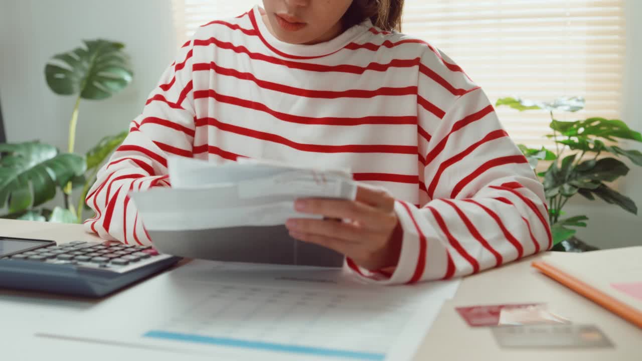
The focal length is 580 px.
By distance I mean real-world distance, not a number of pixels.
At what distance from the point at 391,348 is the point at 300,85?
680 mm

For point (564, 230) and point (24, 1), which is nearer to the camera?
point (564, 230)

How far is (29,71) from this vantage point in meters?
2.82

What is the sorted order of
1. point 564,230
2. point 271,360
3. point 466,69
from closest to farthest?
point 271,360, point 564,230, point 466,69

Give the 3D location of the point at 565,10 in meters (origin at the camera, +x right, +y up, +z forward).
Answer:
(0.96, 0.67, 2.27)

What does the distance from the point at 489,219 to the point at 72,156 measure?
2.11 meters

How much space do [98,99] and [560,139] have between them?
1.97 metres

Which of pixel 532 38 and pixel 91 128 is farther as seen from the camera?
pixel 91 128

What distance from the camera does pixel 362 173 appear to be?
1024 millimetres

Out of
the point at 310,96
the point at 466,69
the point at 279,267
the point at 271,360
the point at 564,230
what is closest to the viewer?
the point at 271,360

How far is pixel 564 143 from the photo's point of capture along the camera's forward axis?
2129 mm

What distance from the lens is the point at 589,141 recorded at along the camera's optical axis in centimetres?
214

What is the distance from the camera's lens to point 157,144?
0.99m

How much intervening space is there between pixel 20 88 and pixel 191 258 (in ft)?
8.37

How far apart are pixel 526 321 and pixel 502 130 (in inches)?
17.6

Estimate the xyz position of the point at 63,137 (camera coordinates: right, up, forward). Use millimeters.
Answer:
(-1260, 210, 2832)

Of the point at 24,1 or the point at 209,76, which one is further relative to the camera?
the point at 24,1

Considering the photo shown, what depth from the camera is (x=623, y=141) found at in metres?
2.27

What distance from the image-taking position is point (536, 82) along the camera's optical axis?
234 centimetres

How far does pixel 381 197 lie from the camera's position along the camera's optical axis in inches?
22.8

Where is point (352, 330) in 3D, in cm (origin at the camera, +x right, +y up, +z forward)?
(3, -12, 48)

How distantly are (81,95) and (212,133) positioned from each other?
5.69 ft

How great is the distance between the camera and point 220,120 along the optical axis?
108cm
